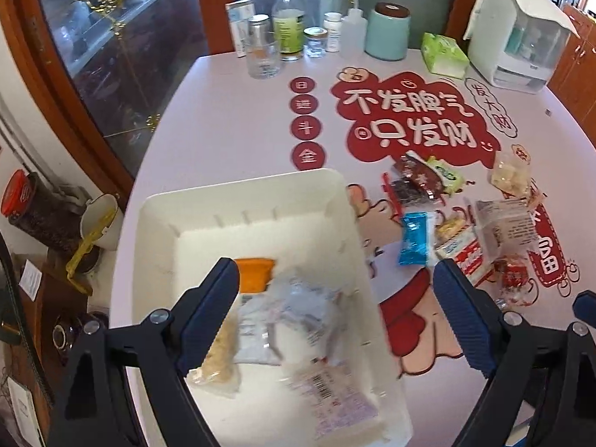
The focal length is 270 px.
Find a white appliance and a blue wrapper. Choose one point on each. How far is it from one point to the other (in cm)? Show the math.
White appliance: pixel (518, 38), depth ≈ 46.2 cm
Blue wrapper: pixel (413, 239), depth ≈ 31.7 cm
Offset across the image ≈ 56.0 cm
Depth offset = 46.2 - 31.7 = 14.5 cm
Straight-line distance = √(offset across the image² + depth offset²) = √(56.0² + 14.5²) = 57.8 cm
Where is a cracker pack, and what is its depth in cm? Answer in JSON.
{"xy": [217, 356], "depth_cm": 22.0}
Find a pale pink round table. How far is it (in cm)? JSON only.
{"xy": [230, 120], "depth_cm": 44.9}
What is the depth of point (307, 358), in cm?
24.8
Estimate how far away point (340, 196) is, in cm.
28.9
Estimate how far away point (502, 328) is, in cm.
6.3
